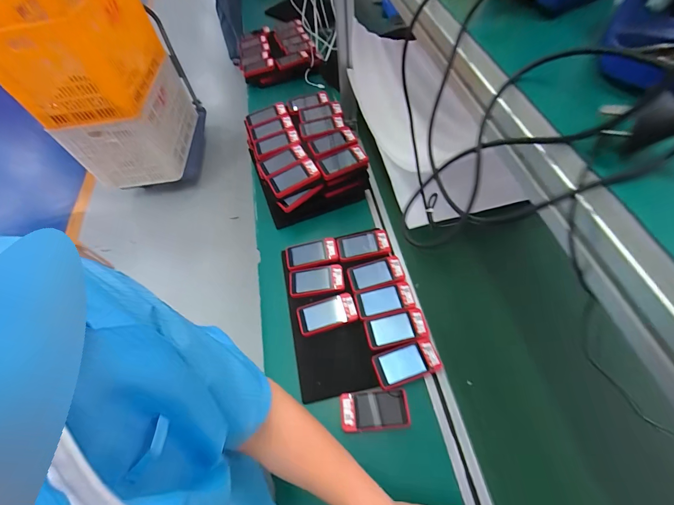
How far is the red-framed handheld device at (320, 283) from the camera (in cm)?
70.3
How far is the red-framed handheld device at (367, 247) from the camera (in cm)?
74.2
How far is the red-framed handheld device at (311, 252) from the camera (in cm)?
73.8
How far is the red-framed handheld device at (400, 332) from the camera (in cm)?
62.7
